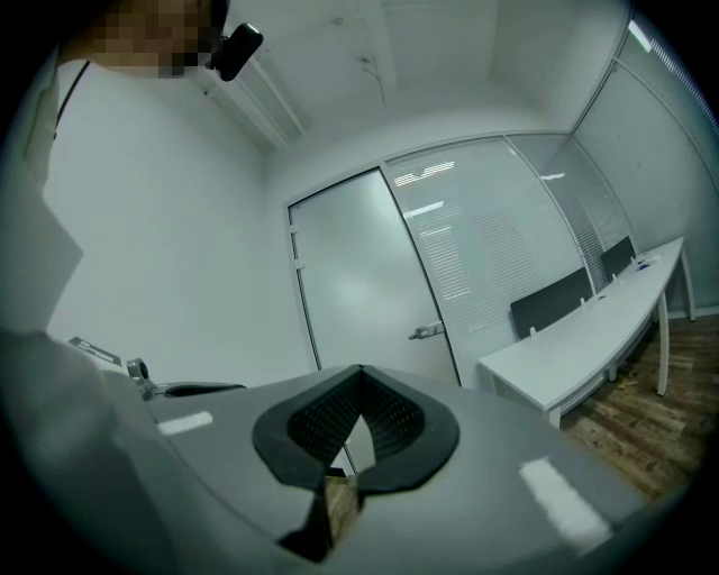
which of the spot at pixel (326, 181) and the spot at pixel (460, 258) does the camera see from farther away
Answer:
spot at pixel (326, 181)
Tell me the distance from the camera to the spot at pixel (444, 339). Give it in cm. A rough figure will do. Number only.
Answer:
92
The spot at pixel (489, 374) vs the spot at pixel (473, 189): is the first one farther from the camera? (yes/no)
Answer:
no
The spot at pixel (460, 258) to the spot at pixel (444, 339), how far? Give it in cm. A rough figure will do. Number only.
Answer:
51
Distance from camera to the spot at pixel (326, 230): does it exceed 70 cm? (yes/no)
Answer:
yes
